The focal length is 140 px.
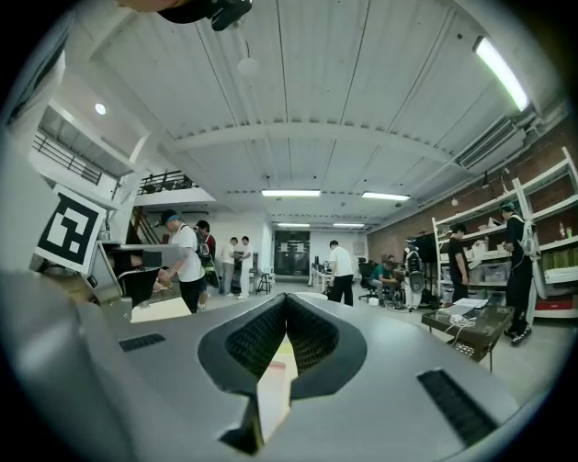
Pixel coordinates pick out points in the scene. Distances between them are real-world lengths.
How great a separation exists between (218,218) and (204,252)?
3627 millimetres

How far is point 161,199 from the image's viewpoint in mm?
3703

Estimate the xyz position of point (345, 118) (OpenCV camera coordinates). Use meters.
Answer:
(0.746, -1.481, 1.456)

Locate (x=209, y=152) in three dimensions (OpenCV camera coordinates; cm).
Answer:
(-147.5, -143.4, 213.8)

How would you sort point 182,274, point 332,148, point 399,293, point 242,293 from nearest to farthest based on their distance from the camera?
point 182,274 < point 332,148 < point 399,293 < point 242,293

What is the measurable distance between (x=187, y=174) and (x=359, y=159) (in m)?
3.35

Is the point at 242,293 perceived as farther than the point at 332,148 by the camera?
Yes

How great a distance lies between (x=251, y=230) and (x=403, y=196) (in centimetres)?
456.9

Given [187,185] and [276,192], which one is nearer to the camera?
[276,192]

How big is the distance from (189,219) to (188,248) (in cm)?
425.7

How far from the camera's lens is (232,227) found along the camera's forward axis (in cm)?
475.2

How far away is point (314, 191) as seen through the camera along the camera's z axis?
2706mm

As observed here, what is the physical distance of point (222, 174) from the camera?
9.340 feet

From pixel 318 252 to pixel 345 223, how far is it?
1.49 meters

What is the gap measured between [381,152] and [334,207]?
8.314 feet

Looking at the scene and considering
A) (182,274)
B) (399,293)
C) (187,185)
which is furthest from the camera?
(187,185)

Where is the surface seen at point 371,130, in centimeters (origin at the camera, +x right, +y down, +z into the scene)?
(117.6, -141.4, 153.0)

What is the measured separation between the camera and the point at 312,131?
1.59 m

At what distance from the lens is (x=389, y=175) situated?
2.49m

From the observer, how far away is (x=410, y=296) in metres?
2.30

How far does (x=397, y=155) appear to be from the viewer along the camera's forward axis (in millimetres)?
1905

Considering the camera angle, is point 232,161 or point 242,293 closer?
point 232,161

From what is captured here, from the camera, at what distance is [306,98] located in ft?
4.09
